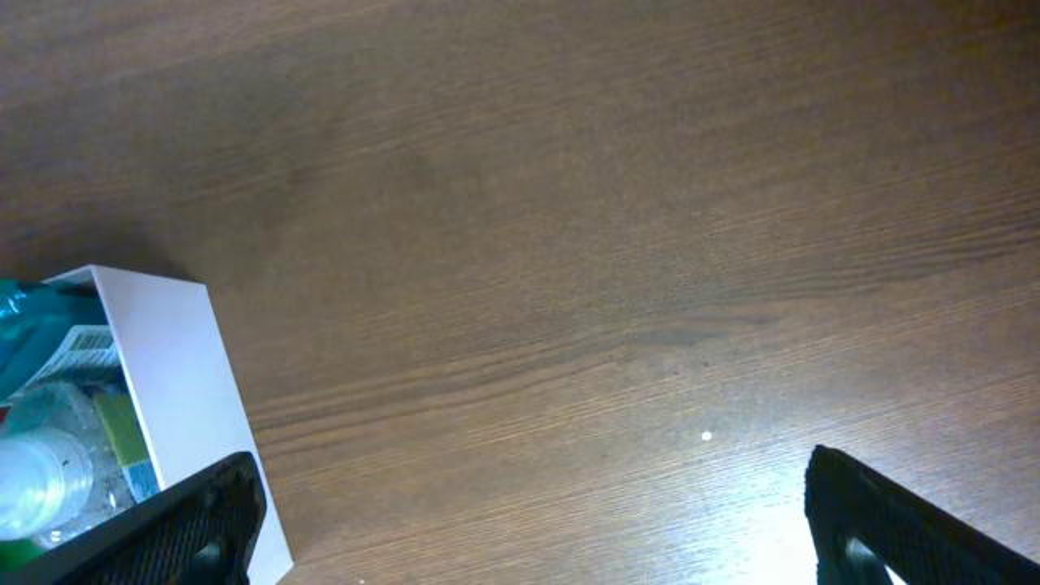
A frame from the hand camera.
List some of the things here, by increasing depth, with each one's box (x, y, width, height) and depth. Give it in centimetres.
1. clear plastic bottle: [0, 427, 93, 114], 21.2 cm
2. teal plastic package: [0, 280, 107, 121], 23.3 cm
3. green sponge: [93, 393, 55, 73], 25.0 cm
4. white box: [49, 265, 243, 320], 28.3 cm

